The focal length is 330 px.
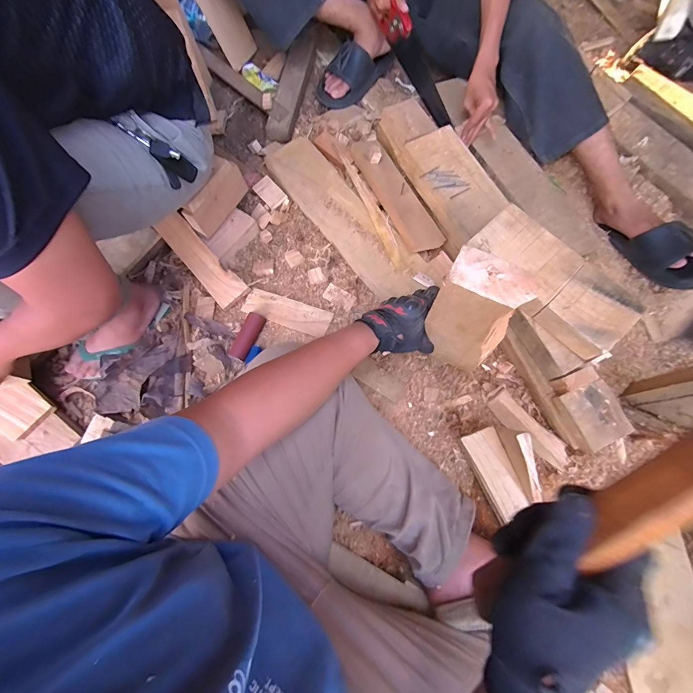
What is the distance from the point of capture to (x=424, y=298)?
53.8cm

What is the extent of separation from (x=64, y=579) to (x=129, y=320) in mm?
622

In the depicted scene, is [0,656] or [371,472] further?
[371,472]

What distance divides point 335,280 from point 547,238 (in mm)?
410

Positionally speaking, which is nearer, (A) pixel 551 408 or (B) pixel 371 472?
(B) pixel 371 472

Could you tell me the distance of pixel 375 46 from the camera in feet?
2.758

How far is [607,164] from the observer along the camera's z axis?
0.739 metres

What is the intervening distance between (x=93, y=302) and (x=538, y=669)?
1.792 feet

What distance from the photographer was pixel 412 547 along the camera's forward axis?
0.537 metres

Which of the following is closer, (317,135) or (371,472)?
(371,472)

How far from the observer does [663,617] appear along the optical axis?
2.123ft

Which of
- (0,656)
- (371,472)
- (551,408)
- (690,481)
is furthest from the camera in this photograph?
(551,408)

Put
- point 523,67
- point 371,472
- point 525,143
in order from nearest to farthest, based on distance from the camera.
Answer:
1. point 371,472
2. point 523,67
3. point 525,143

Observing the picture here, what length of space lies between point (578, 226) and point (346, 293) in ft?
1.766

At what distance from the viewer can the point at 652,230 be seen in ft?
2.345

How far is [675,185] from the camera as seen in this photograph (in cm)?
81.1

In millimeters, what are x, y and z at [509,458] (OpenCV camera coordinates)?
(294, 201, 603)

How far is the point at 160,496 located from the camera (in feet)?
0.928

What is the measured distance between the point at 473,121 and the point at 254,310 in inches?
25.82

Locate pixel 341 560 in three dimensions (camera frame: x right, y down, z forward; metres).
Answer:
(-0.008, 0.372, 0.582)

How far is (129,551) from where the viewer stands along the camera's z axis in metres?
0.241

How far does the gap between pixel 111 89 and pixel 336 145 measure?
1.693 feet

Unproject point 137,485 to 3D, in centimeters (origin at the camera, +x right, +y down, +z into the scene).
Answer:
(-16.8, 11.2, 26.9)
